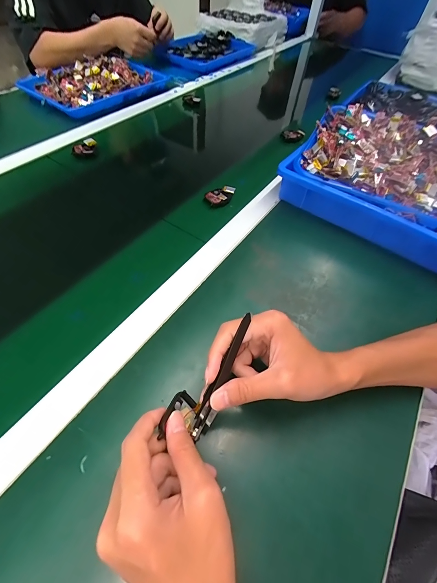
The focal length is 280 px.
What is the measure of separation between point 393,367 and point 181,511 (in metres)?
0.234

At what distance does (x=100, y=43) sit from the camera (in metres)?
0.789

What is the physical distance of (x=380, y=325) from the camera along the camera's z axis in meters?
0.371

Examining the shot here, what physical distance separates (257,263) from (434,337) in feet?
0.741

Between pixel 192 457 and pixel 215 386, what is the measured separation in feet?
0.187

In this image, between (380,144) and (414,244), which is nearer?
(414,244)

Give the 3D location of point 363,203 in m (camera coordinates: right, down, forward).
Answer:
(0.224, -0.135, 0.430)

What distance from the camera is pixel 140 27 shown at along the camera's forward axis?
0.778 meters

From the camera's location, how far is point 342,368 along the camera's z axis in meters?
0.264

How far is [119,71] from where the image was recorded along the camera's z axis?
0.729 meters

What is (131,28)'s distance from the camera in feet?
2.517

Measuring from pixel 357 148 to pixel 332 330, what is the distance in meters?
0.341

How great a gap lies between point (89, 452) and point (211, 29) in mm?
1402

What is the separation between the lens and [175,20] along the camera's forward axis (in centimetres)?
180.9

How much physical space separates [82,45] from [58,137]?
38.3 centimetres

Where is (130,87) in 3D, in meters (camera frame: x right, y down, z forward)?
(-0.225, -0.519, 0.708)

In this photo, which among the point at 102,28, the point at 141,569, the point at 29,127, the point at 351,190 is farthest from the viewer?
the point at 102,28

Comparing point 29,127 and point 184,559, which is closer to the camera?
point 184,559

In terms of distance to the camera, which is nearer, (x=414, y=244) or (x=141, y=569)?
(x=141, y=569)

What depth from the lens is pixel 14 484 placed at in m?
0.242

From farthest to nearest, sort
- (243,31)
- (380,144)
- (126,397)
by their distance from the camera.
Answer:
(243,31) → (380,144) → (126,397)

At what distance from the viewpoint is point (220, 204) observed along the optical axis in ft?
1.641

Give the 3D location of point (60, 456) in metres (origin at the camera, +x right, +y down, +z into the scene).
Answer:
(-0.147, 0.153, 0.258)
